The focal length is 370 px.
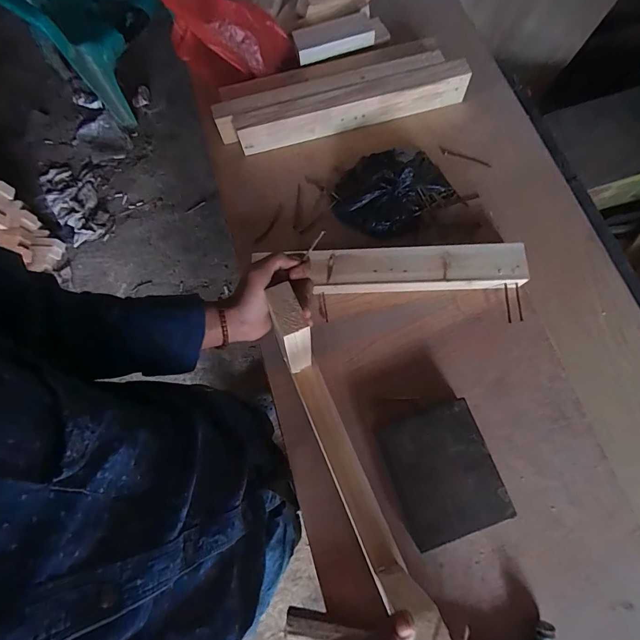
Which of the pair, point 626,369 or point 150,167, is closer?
point 626,369

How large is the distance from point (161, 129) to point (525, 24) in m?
1.53

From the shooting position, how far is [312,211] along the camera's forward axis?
655 millimetres

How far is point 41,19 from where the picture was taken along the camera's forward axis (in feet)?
4.13

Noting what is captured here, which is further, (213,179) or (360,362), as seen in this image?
(213,179)

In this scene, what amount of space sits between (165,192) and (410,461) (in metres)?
1.47

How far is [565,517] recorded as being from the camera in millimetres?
500

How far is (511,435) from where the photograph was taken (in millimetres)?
532

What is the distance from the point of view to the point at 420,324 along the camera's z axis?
0.58 meters

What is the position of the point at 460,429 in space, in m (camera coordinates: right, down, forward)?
(0.194, 0.151, 0.507)

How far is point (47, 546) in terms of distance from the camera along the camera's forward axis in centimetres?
17.7

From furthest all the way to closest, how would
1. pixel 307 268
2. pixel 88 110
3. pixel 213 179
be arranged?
pixel 88 110 → pixel 213 179 → pixel 307 268

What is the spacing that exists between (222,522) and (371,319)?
0.36m

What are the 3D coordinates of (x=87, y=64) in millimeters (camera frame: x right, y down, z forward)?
(-850, -937, 1354)

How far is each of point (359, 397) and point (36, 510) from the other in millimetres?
421

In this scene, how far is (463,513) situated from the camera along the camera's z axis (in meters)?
0.48

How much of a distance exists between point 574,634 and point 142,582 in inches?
21.41

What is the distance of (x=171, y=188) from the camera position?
152.8 cm

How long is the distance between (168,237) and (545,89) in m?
1.61

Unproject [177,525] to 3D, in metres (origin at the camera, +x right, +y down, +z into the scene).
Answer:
(-0.102, 0.148, 0.265)

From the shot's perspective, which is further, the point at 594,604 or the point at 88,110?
the point at 88,110

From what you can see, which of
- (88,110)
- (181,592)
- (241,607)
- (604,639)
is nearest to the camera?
(181,592)

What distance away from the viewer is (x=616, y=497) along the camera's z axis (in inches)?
19.94
